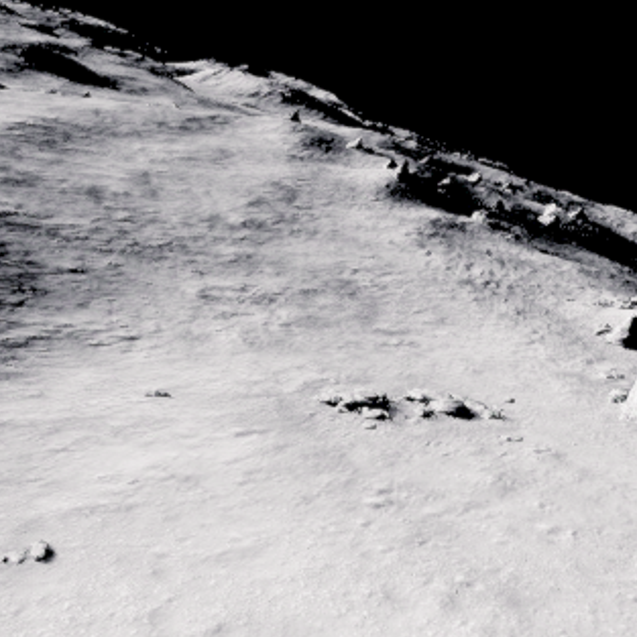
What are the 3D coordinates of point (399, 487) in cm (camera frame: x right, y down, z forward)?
(207, 443, 1706)

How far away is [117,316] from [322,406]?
14.4m

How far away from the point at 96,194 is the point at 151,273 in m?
22.6

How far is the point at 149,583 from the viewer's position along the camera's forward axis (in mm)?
11465

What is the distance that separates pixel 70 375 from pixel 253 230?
41.5m

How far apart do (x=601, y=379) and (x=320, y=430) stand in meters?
20.8

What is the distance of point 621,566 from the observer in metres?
13.6

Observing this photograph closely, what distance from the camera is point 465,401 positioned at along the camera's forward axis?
26229mm

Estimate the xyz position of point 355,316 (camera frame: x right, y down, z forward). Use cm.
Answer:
(237, -7, 4523)

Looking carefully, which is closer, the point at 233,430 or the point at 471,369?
the point at 233,430

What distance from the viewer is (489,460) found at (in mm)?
19780

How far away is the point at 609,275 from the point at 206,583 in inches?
3091

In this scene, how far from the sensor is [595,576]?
13076 mm

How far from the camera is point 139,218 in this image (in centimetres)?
5677

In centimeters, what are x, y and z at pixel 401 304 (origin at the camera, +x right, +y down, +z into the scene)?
(630, -102, 5140)

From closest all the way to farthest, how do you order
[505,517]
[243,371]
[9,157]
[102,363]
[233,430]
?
[505,517], [233,430], [102,363], [243,371], [9,157]

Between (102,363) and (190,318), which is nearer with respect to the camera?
(102,363)

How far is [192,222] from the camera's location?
61.2 metres

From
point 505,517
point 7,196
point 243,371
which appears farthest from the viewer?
point 7,196

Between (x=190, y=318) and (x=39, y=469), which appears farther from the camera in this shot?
(x=190, y=318)

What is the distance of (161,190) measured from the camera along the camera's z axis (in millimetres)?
71360

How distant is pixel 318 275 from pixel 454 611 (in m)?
44.9

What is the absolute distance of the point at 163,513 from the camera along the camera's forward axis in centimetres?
1426
